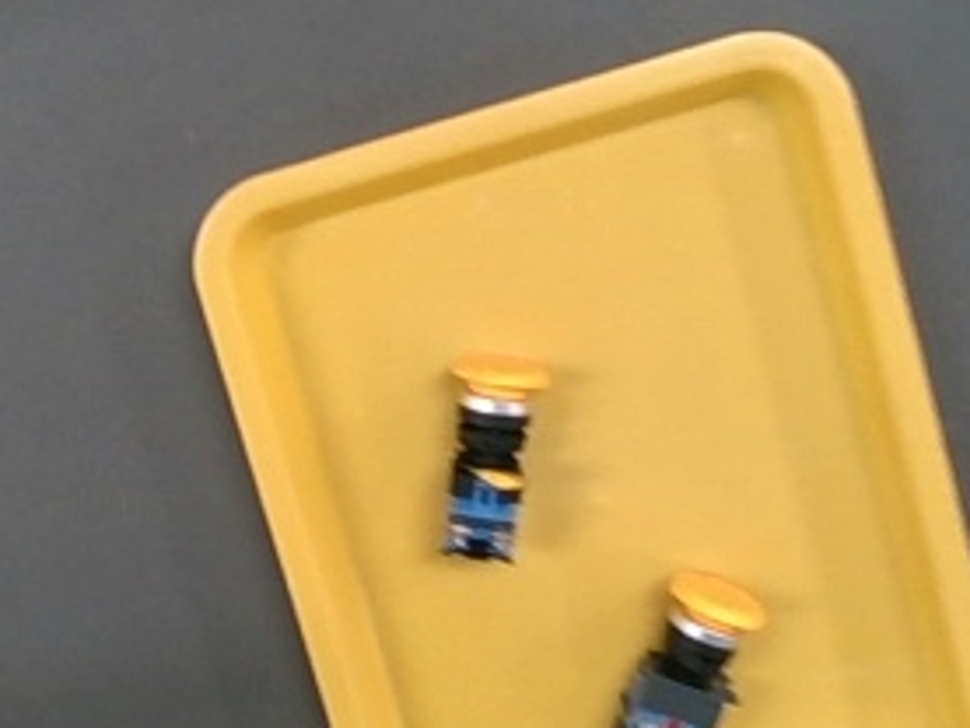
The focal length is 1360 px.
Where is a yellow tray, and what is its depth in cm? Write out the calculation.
Location: (663, 225)
Endpoints: (289, 583), (932, 412)
Size in the image = sqrt((932 - 289)^2 + (583 - 412)^2) = 665 px
True size: about 26.8 cm
Depth = focal length * true size / size in the image = 1360 * 26.8 / 665 = 54.8 cm
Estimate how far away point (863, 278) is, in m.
0.532
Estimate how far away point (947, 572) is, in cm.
54.2
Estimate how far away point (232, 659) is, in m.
0.600
